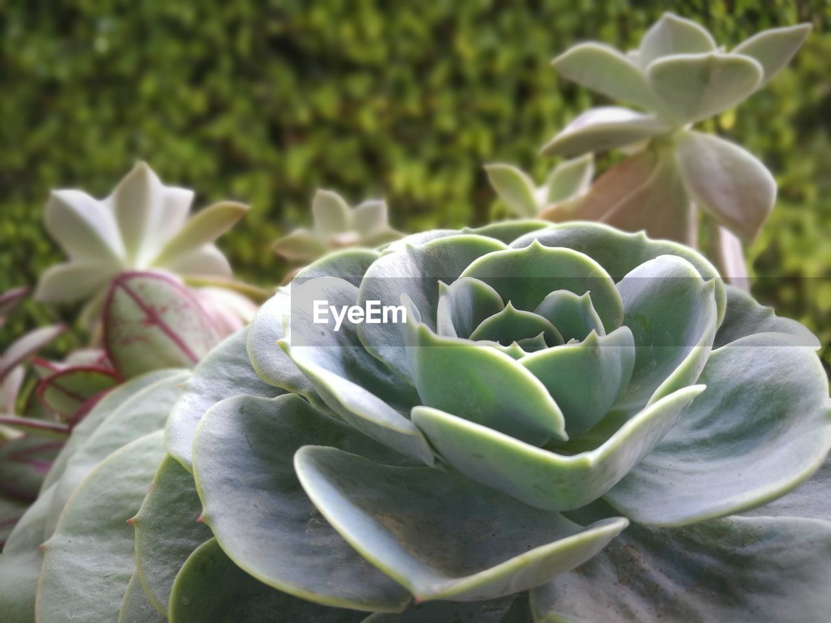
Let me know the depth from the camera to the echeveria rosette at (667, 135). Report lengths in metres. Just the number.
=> 0.432
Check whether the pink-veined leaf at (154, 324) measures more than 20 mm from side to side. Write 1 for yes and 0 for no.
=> 1
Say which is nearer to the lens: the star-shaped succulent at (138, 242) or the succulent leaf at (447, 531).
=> succulent leaf
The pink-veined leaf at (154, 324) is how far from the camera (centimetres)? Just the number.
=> 41.3
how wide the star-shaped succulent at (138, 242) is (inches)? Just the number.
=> 2.7
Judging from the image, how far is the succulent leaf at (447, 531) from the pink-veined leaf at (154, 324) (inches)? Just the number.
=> 6.3
